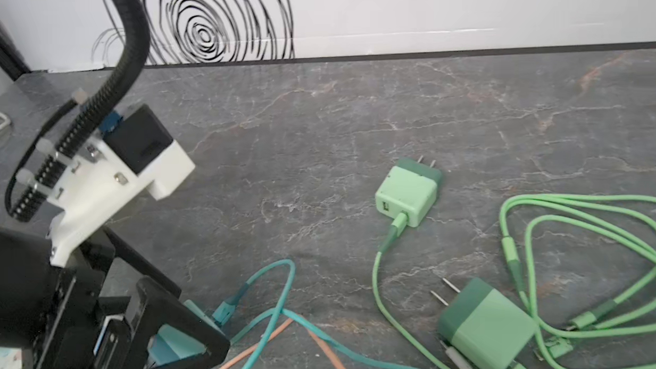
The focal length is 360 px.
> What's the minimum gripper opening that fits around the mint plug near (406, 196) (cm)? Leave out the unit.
4.5
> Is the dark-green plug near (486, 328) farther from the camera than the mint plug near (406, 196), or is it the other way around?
mint plug
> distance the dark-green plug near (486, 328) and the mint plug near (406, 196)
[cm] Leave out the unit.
11.3
